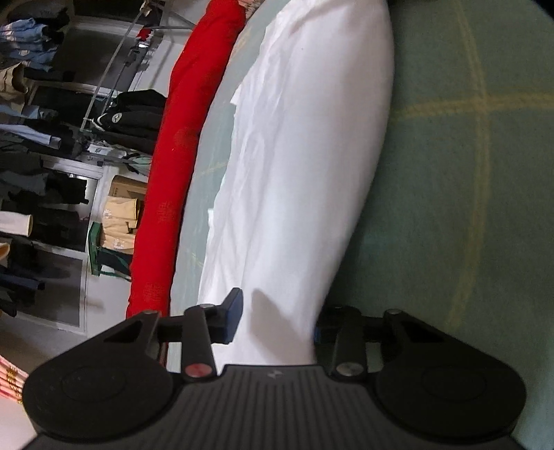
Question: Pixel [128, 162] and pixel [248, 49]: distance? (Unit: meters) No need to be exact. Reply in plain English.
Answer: The distance is about 1.5 metres.

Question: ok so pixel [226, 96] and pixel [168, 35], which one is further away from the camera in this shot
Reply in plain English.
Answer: The more distant is pixel [168, 35].

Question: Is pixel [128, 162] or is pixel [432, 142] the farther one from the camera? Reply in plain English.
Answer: Pixel [128, 162], it's more distant.

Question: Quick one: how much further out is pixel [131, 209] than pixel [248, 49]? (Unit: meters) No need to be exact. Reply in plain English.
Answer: Depth difference is 1.0 metres.

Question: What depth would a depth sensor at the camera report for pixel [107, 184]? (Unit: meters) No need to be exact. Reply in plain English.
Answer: The depth is 1.8 metres.

